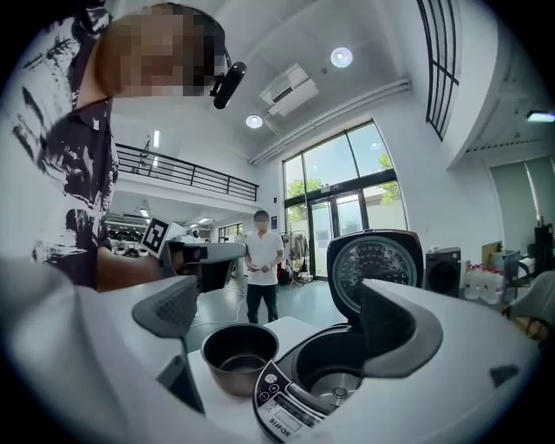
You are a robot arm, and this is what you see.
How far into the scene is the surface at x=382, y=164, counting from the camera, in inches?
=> 105.2 in
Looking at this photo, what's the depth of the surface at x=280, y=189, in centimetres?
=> 482.0 cm
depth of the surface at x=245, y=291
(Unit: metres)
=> 3.078 m
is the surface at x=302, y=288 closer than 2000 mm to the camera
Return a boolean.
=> False
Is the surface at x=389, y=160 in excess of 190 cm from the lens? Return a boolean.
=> True
